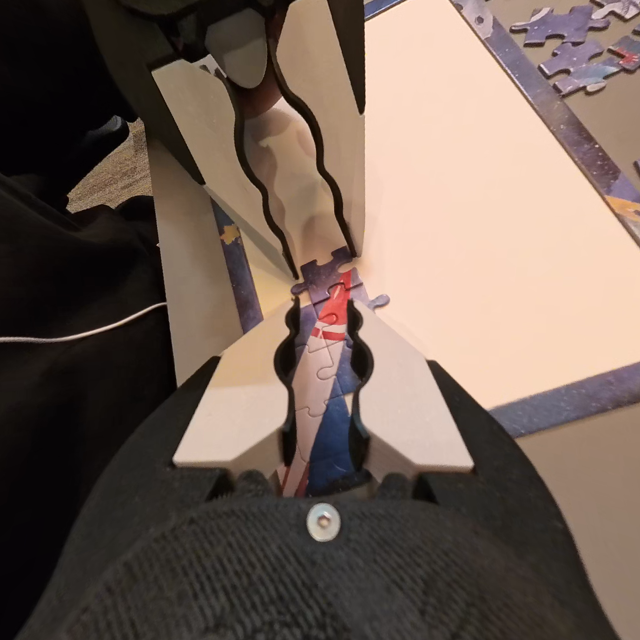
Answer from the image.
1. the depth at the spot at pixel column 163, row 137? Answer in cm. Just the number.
12.0
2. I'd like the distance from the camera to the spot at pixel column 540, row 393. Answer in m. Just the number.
0.126
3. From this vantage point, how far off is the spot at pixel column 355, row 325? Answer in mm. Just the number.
122
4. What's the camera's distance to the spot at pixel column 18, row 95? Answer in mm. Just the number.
213
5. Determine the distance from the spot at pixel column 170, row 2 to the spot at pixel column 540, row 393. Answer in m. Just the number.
0.208
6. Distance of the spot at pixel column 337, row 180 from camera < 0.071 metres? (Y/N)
N
